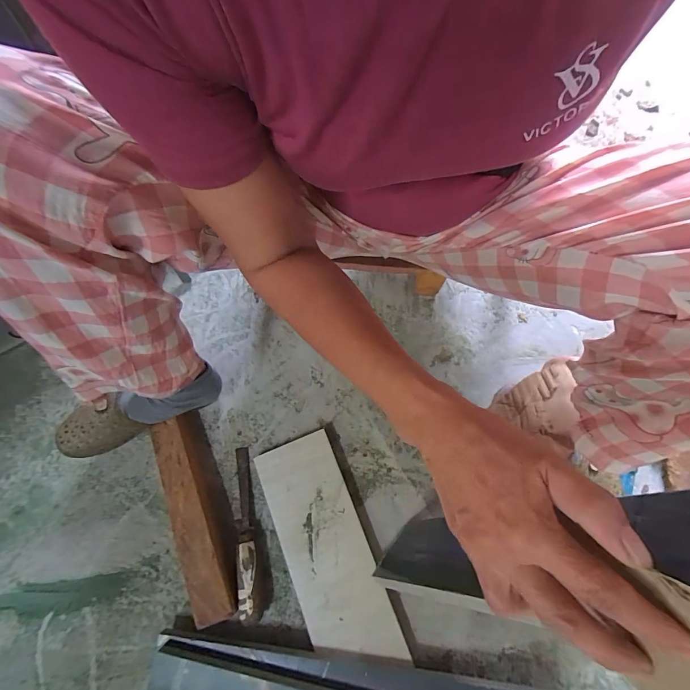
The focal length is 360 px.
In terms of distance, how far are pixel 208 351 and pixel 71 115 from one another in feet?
1.453

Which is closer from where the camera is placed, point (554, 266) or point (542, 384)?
point (542, 384)

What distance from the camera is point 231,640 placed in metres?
0.494

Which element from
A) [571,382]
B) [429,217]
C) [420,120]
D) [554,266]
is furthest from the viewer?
[429,217]

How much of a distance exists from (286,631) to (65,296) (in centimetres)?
52.7

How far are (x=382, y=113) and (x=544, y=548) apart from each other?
0.795 ft

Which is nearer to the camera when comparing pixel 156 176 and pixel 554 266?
pixel 156 176

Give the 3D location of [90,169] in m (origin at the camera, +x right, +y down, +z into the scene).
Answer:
(-0.169, -0.117, 0.240)

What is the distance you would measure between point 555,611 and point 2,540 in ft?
2.512

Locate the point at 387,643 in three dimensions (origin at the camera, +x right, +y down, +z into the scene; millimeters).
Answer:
(58, 408, 492)

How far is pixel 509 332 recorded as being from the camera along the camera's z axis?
2.061 feet

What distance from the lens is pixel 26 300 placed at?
291 mm

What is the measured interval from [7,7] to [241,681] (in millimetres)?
869

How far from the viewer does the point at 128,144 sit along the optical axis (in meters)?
0.253

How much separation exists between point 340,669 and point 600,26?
664 mm

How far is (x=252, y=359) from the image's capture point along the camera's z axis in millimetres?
629

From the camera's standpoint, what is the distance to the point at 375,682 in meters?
0.469

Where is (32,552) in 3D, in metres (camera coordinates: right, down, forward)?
(-0.483, 0.320, 0.556)

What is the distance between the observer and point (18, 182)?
22.1 cm

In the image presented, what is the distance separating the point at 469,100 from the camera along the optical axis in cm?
19.4

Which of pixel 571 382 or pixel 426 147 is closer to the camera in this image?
pixel 426 147

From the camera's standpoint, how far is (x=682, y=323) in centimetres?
26.8

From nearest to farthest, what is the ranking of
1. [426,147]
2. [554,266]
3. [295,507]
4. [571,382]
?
[426,147], [571,382], [554,266], [295,507]
